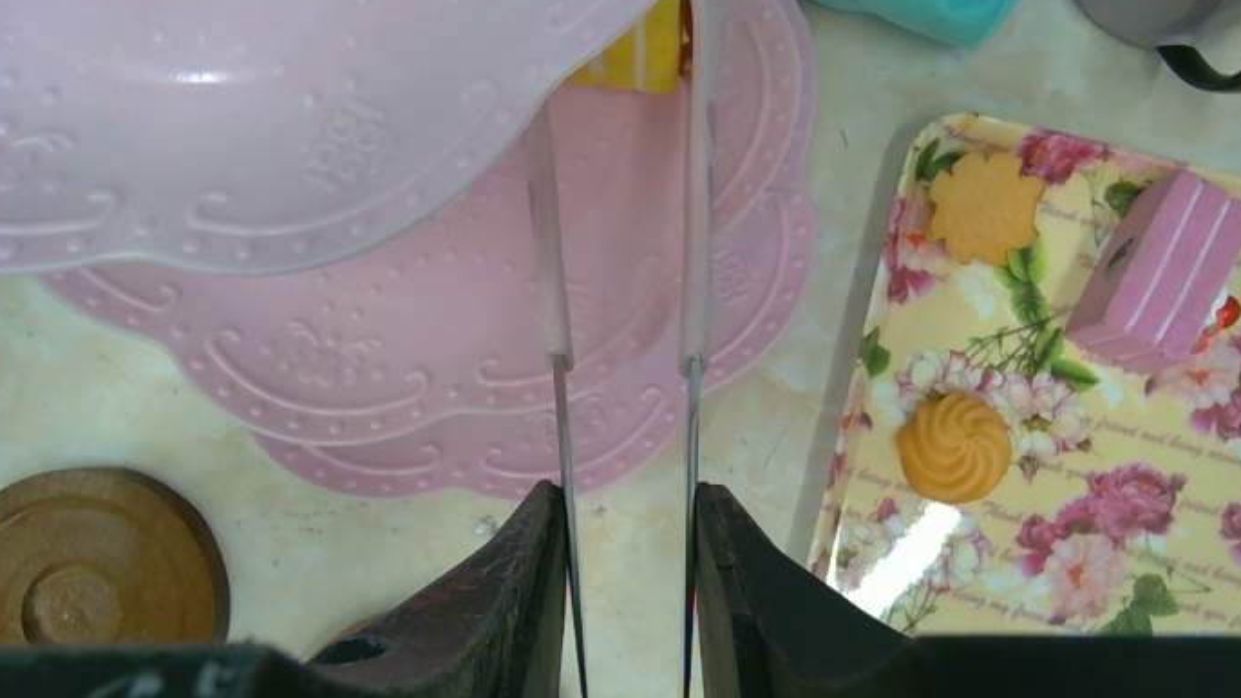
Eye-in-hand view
Q: Can u tell how long the pink cake is
Tell me briefly.
A: Measured along its longest side, the pink cake is about 2.7 inches.
